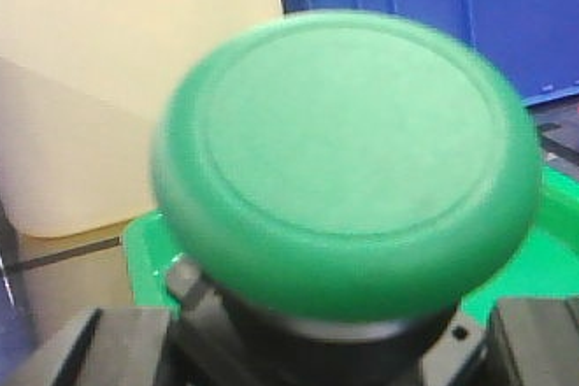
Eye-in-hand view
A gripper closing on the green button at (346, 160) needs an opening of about 1.6 in.
